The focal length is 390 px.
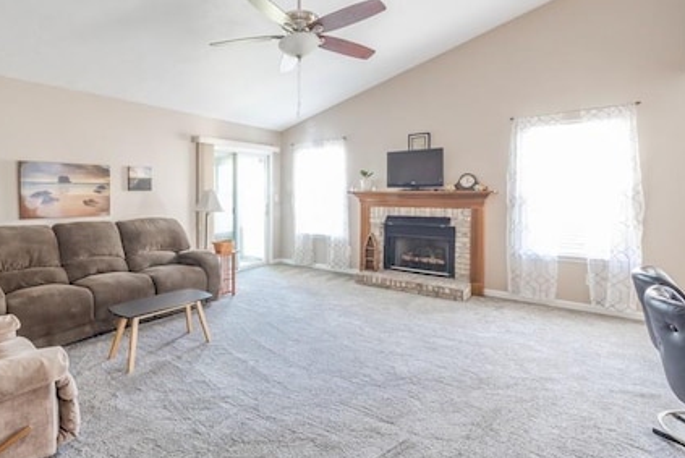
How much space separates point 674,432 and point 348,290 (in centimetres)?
336

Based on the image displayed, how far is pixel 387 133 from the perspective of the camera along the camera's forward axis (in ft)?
19.6

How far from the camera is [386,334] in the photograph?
3.86 meters

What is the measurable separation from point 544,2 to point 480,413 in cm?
458

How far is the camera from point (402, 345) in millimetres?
3607

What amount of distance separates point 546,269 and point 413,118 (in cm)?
253

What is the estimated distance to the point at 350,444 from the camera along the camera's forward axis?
2184mm

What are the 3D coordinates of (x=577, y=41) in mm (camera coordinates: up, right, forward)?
(2120, 2546, 4735)

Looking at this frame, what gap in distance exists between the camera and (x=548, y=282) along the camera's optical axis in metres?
5.06

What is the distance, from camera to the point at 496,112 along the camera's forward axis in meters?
5.19

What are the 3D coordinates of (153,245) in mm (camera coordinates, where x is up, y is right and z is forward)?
(-193, -2288, 4365)

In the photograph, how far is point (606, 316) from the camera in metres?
4.75

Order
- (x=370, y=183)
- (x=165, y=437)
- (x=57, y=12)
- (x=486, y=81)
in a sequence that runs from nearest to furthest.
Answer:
(x=165, y=437), (x=57, y=12), (x=486, y=81), (x=370, y=183)

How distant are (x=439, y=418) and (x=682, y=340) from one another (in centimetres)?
127

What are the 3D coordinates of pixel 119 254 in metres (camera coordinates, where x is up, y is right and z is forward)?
(-0.29, -2.50, 4.00)

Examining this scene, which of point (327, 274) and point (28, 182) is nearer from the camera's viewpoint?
point (28, 182)

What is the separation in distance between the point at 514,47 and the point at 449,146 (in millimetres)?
1360

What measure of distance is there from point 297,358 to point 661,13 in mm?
4883

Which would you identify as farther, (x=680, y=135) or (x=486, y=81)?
(x=486, y=81)

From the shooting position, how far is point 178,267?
13.5ft

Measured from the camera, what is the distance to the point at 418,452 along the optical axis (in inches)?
85.7

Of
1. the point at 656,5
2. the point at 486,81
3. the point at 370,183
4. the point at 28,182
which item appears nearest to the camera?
the point at 28,182

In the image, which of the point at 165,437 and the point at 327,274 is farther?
the point at 327,274
